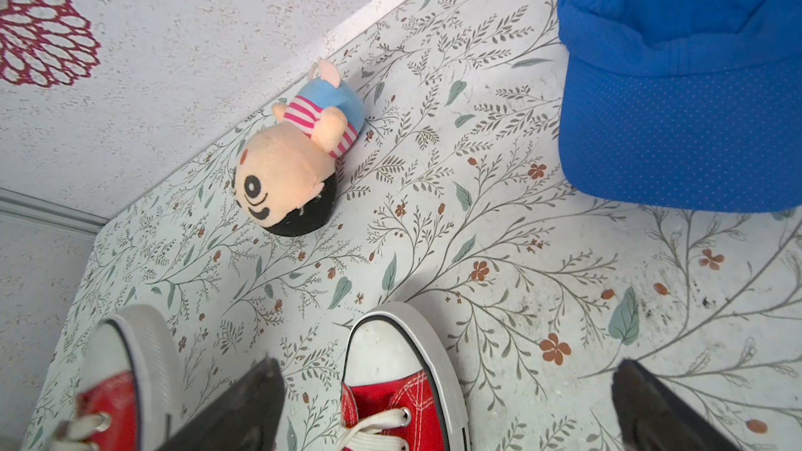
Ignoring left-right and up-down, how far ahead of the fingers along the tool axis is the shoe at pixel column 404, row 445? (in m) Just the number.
0.062
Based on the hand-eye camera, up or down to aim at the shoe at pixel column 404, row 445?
down
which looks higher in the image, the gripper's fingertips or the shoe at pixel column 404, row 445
the gripper's fingertips
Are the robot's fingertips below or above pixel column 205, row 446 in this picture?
above
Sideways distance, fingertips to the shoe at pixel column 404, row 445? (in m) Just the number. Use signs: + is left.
0.030
